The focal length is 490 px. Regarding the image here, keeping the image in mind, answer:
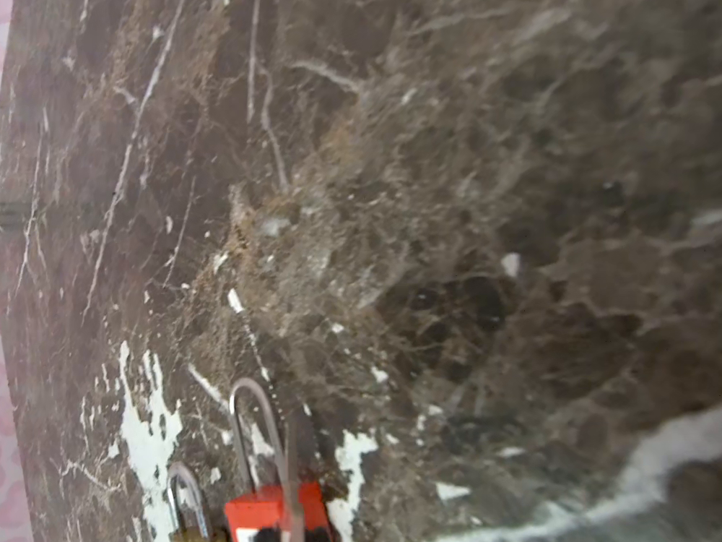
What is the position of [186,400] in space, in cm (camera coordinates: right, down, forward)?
(-9.2, 6.4, 24.2)

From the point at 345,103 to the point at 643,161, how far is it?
0.082m

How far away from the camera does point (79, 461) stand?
0.397m

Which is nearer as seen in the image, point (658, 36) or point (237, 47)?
point (658, 36)

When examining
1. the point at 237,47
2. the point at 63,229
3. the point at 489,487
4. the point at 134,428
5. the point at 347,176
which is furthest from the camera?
the point at 63,229

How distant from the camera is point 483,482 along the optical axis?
0.130 metres

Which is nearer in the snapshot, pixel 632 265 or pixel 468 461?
pixel 632 265

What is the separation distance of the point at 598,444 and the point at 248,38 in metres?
0.166

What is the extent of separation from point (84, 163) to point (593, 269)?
1.104ft

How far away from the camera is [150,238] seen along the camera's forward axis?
10.20 inches

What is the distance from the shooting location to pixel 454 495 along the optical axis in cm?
13.6

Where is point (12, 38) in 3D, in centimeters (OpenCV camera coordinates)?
(-36.4, -22.7, 45.9)

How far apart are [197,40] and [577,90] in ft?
0.542

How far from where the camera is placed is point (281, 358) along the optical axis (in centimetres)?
18.4

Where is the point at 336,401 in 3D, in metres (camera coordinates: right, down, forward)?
(-0.009, 0.042, 0.165)

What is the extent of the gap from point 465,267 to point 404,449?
0.180ft

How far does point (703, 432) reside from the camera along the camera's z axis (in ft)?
0.327

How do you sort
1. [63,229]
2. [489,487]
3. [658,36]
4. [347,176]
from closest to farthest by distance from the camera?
[658,36] < [489,487] < [347,176] < [63,229]

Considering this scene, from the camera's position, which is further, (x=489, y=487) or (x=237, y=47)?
(x=237, y=47)

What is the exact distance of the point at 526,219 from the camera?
118mm

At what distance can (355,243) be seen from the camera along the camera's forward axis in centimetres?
15.3

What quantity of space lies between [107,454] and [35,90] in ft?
1.023

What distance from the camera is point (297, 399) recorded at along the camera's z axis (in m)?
0.180
